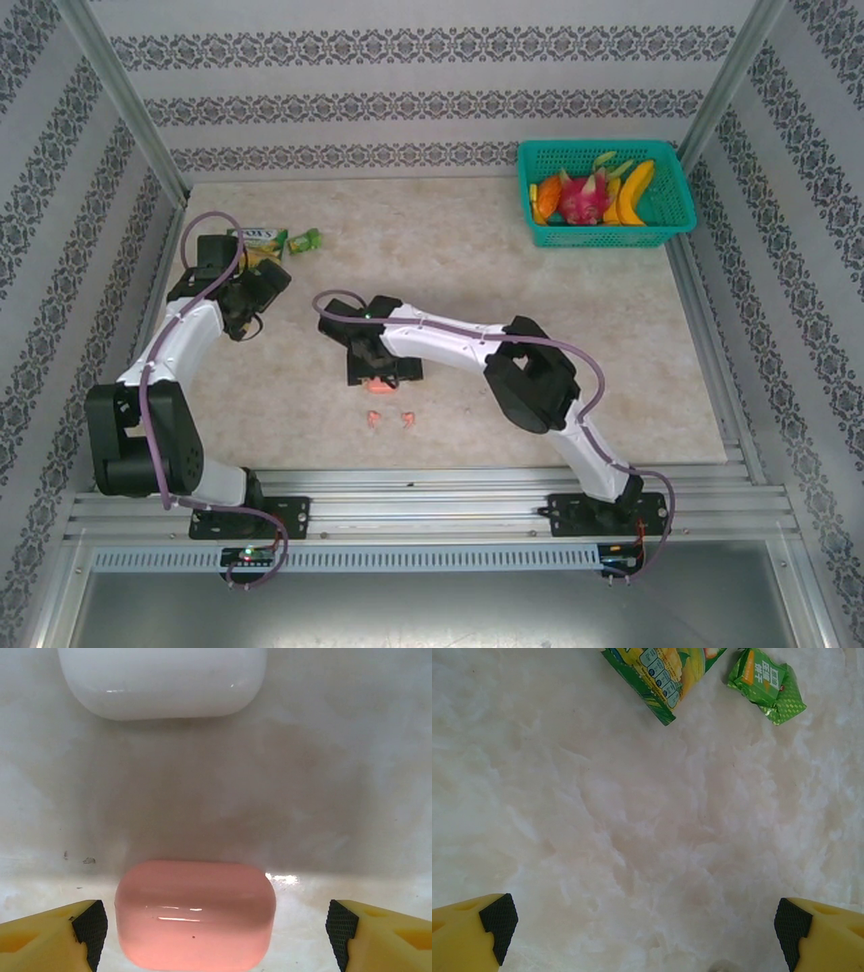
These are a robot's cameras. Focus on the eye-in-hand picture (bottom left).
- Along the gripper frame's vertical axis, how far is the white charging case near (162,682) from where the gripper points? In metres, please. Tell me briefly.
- Offset is 0.073m up.
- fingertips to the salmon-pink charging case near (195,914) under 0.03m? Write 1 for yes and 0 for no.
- 1
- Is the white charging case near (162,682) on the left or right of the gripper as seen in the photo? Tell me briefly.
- left
